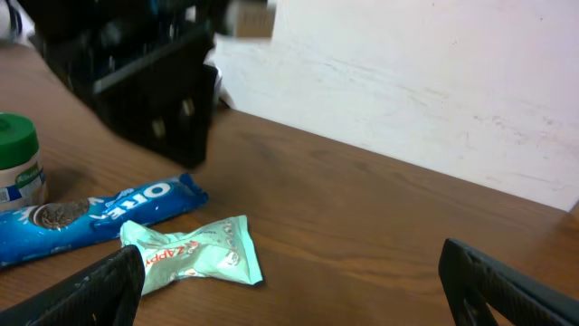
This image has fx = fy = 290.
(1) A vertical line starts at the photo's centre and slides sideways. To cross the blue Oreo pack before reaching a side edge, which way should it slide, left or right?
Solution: left
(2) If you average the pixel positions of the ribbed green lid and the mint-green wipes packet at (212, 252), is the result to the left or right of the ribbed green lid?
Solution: right
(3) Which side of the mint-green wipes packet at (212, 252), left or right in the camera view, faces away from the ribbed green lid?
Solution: right
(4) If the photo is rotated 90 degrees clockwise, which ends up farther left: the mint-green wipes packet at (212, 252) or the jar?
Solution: the mint-green wipes packet
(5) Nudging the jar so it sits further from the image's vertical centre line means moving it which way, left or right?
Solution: left
